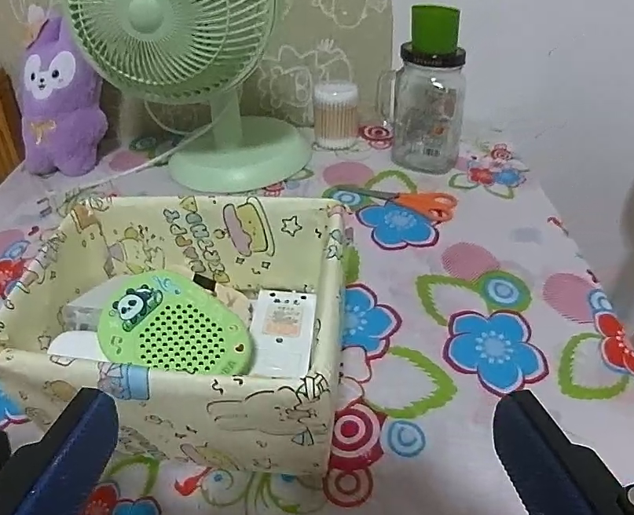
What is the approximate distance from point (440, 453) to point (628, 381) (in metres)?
0.165

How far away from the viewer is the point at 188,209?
0.330 meters

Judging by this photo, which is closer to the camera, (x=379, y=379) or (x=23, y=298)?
(x=23, y=298)

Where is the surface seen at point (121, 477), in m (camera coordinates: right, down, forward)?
(-0.122, 0.139, 0.264)

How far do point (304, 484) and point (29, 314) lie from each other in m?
0.199

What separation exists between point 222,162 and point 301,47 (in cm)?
19.9

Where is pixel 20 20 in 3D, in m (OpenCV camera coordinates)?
(-0.426, -0.345, 0.542)

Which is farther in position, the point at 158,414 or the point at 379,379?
the point at 379,379

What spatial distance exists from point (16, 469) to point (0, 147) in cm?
72.8

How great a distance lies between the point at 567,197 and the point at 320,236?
1.902 ft

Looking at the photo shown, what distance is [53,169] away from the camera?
1.923ft

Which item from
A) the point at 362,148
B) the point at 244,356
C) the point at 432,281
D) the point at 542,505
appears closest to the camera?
the point at 542,505

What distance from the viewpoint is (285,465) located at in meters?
0.252

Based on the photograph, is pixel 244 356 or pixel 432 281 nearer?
pixel 244 356

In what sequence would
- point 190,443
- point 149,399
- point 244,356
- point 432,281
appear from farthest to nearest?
point 432,281 > point 244,356 > point 190,443 > point 149,399

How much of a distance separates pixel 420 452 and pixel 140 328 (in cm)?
18.7

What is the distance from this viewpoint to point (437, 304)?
380 mm

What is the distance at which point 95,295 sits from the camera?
31.3 cm

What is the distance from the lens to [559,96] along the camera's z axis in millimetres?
623

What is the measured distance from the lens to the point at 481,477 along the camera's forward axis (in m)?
0.261

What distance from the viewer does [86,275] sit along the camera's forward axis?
0.330 meters

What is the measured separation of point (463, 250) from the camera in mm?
431

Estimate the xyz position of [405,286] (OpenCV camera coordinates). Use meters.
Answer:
(0.074, 0.024, 0.398)
